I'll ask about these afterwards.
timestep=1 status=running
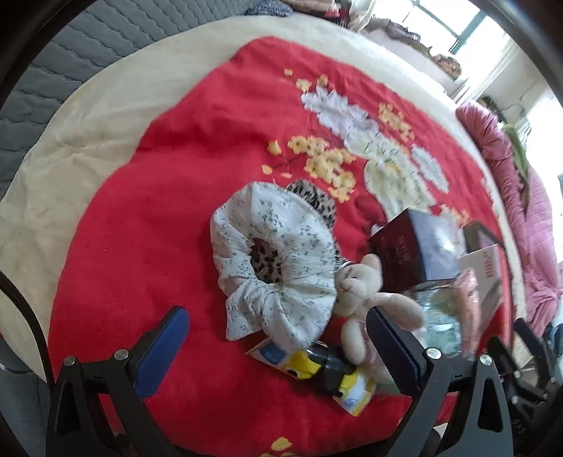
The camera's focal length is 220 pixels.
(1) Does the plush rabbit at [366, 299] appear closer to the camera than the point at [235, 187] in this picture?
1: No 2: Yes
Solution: 2: Yes
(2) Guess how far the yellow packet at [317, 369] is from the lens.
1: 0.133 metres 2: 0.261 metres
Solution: 1: 0.133 metres
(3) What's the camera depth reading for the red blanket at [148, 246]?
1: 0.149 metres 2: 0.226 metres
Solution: 1: 0.149 metres
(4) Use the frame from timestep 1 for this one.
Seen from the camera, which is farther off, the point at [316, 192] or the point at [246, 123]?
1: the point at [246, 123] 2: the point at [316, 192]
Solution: 1: the point at [246, 123]
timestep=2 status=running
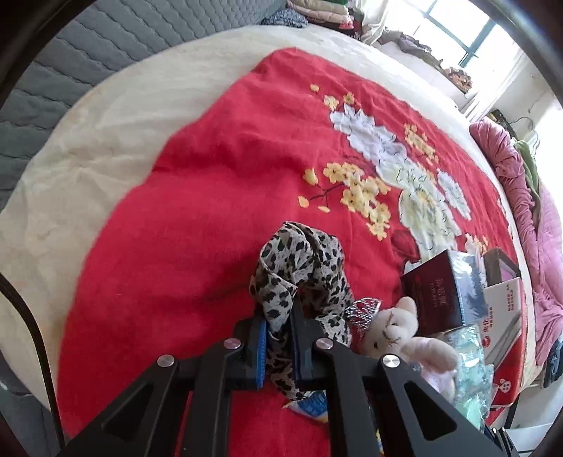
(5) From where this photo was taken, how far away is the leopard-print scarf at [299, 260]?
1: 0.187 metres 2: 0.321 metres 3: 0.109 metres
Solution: 3: 0.109 metres
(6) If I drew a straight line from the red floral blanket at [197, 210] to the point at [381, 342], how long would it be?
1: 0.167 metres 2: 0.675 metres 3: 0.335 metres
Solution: 1: 0.167 metres
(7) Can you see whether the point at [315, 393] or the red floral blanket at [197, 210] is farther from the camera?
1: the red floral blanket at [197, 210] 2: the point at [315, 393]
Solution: 1: the red floral blanket at [197, 210]
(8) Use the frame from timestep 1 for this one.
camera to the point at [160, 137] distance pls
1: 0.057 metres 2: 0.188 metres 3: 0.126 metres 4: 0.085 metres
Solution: 2: 0.188 metres
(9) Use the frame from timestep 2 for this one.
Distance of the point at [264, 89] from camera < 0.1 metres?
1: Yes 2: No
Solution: 2: No
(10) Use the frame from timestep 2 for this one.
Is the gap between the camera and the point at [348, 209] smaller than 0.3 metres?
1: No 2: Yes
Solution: 2: Yes
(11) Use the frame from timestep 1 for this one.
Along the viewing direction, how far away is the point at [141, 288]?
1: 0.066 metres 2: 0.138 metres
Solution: 2: 0.138 metres
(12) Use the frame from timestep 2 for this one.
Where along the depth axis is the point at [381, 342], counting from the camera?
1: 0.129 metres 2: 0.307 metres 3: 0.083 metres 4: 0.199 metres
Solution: 1: 0.129 metres
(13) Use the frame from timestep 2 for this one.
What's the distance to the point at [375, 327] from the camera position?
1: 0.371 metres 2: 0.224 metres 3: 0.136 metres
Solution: 3: 0.136 metres
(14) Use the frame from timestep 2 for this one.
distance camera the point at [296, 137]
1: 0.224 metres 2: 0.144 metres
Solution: 1: 0.224 metres
